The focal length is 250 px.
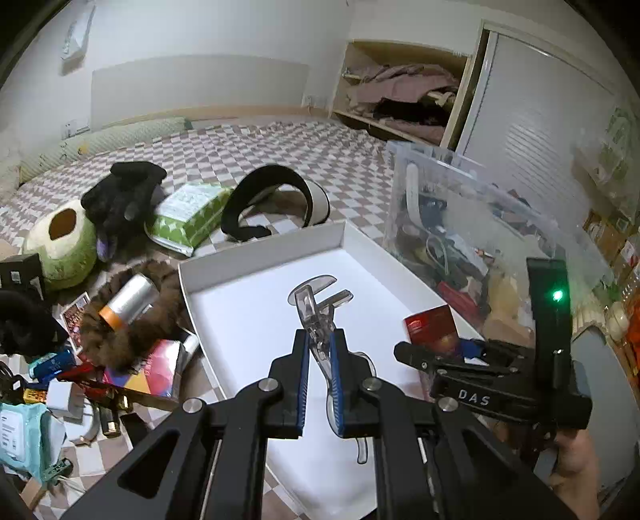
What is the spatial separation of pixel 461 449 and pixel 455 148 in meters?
1.195

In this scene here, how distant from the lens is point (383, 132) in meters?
1.156

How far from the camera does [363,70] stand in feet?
3.456

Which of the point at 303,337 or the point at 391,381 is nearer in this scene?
the point at 303,337

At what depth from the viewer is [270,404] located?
0.074 m

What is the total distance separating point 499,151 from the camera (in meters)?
0.709

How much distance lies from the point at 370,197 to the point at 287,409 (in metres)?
0.613

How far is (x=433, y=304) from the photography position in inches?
11.87

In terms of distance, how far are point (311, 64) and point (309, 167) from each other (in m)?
0.948

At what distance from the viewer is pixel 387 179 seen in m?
0.742

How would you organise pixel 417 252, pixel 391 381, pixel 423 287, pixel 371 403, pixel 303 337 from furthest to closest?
pixel 417 252 > pixel 423 287 > pixel 391 381 > pixel 303 337 > pixel 371 403

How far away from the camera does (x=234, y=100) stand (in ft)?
3.211

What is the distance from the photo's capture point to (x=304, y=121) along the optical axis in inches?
45.32

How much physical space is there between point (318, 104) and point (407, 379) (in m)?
1.555

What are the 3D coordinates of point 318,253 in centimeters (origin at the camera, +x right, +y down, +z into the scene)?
(0.1, -3.4, 40.0)

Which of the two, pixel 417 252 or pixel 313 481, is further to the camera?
pixel 417 252

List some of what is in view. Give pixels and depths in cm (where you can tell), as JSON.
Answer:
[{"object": "sun visor", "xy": [276, 192]}, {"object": "silver tube", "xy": [128, 304], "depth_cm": 22.5}, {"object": "pack", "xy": [432, 328], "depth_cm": 19.1}, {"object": "shallow white box", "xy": [256, 256], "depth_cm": 33.1}, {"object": "clear plastic clip", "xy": [316, 316]}]

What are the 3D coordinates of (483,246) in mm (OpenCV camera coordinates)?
(224, -38, 275)
